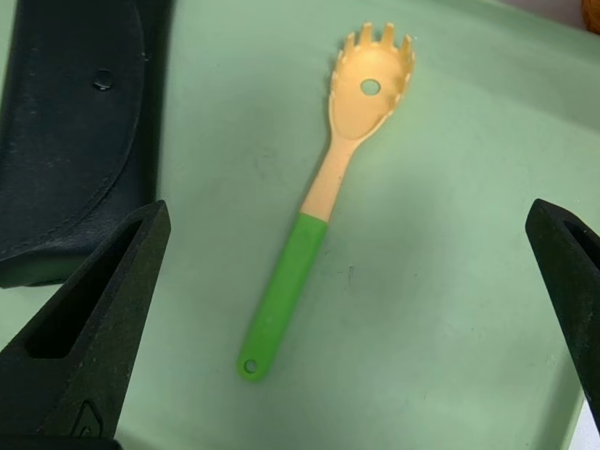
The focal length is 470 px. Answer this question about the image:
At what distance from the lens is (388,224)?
0.222m

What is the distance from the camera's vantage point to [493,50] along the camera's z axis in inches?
9.40

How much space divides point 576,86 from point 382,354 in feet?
0.534

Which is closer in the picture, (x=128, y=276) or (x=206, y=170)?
(x=128, y=276)

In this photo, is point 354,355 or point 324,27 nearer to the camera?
point 354,355

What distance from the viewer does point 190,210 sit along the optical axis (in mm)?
230

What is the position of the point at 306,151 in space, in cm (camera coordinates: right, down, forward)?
(0.3, -3.6, 23.3)

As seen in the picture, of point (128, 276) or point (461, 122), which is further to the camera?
point (461, 122)

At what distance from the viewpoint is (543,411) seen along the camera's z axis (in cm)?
19.7

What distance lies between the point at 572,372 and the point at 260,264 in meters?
0.145

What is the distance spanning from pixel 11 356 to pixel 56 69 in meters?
0.175

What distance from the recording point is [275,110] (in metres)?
0.239

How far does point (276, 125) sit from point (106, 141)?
0.080 meters

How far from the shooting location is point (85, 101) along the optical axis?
20.7cm

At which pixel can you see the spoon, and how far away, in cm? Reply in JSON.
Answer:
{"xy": [325, 188], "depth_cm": 21.4}

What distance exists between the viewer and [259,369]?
0.202 m

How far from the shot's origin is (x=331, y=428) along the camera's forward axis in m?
0.202

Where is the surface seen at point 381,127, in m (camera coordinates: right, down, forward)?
(0.040, -0.048, 0.233)
